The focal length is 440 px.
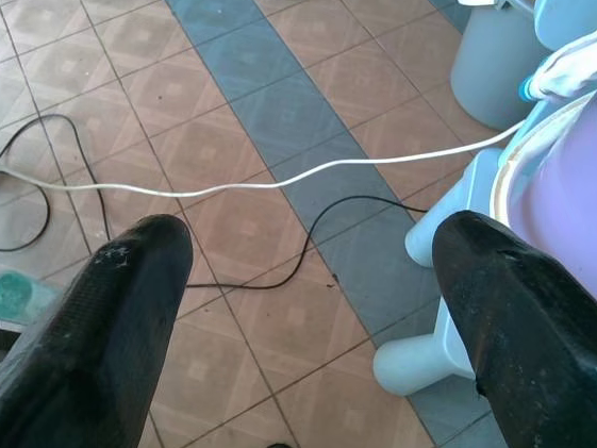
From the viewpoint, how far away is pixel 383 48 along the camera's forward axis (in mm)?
1014

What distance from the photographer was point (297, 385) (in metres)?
0.756

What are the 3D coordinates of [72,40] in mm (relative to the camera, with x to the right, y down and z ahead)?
(-558, -453, 1032)

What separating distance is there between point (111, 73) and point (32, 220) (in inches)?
15.22

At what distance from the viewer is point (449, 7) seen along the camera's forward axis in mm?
1056

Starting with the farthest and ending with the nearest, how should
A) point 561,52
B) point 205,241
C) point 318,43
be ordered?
point 318,43 > point 205,241 > point 561,52

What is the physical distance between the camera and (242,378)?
75.9 cm

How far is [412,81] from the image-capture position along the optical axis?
0.980 metres

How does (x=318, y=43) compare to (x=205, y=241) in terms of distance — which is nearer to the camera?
(x=205, y=241)

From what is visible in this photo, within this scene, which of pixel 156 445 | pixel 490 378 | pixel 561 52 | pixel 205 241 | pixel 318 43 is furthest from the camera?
pixel 318 43

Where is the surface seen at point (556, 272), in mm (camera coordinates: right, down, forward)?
(40, 8, 67)

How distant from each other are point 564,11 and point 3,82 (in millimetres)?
1130

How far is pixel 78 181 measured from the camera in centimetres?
90.1

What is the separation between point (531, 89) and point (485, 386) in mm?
269

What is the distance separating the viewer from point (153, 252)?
0.075 m

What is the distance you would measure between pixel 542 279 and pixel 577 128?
0.809 ft

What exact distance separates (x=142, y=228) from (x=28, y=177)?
0.993 metres

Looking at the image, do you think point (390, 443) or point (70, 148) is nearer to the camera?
point (390, 443)

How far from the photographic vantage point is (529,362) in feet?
0.218

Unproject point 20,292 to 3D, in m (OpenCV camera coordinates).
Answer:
(-0.417, 0.103, 0.633)

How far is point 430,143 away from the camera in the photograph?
3.037ft

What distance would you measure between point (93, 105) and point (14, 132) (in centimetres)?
18.2

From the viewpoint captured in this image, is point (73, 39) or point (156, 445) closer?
point (156, 445)
